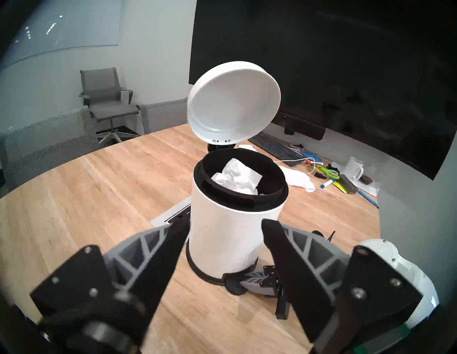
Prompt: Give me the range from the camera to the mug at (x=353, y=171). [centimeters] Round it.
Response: around 86 cm

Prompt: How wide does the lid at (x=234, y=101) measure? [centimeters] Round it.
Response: around 17 cm

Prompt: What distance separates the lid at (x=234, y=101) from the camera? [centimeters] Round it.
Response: around 33 cm

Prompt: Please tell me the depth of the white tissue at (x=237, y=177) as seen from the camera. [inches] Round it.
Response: around 13 in

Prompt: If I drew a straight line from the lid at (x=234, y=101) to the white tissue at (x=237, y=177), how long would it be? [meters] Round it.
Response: around 0.15 m

